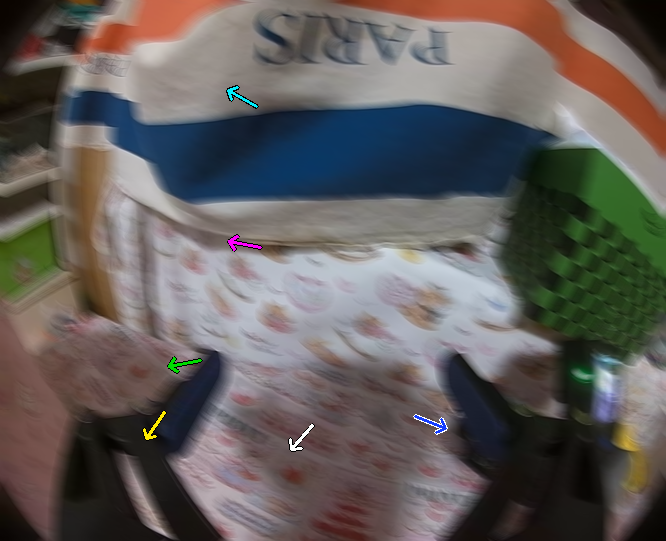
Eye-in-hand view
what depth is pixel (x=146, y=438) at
4.9cm
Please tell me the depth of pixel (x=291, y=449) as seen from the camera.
16.7cm
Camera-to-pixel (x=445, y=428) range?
20.1cm
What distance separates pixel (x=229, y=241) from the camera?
23.0cm
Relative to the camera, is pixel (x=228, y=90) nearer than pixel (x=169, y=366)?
Yes
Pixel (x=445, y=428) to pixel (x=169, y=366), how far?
27.9cm
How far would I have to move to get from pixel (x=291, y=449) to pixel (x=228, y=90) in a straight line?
25.3cm
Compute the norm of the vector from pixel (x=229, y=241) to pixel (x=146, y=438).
20.4cm
